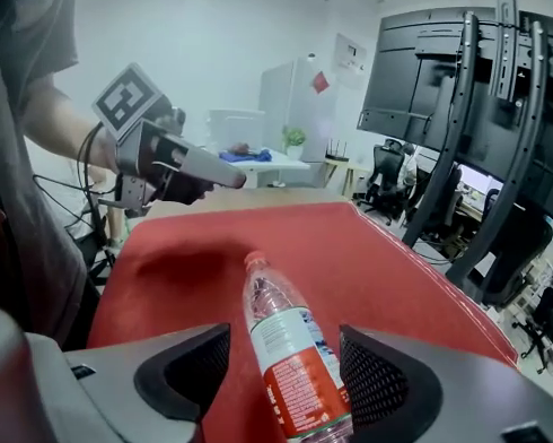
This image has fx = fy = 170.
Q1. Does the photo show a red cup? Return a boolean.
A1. False

